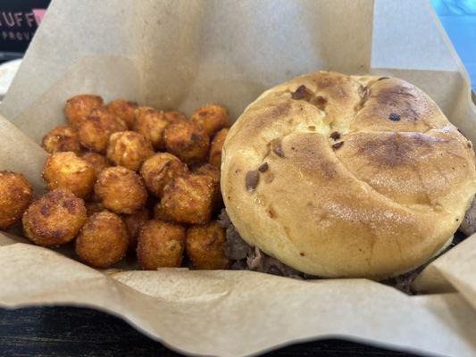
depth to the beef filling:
29.9 cm
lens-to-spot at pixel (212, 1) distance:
38.2 cm
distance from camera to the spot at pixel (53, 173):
33.8 cm
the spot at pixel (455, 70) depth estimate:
36.9 cm
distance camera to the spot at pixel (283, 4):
37.9 cm
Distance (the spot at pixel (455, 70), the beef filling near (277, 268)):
15.3 cm
